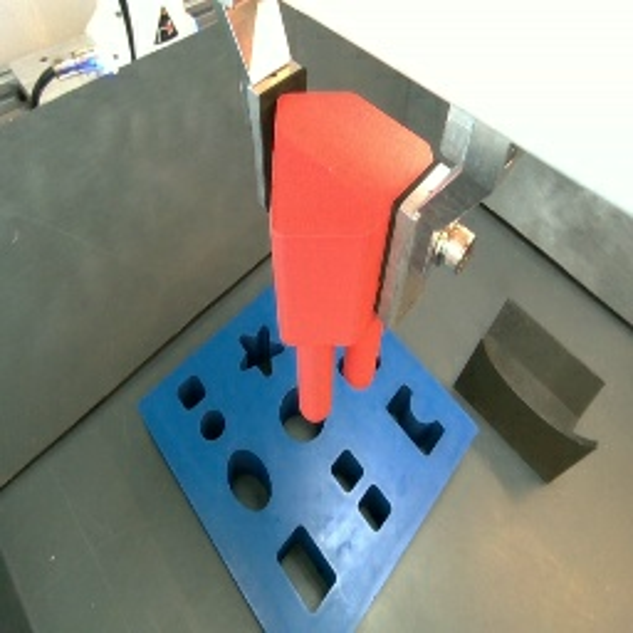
**Estimate the real-world distance between point [456, 203] and point [30, 265]. [inches]**
12.9

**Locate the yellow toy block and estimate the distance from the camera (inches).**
not in frame

**Need depth of point [386, 582] from the camera. [inches]**
13.8

**If I'm looking through this camera, how far away is the blue block seen at [248, 485] (inches)?**
14.8

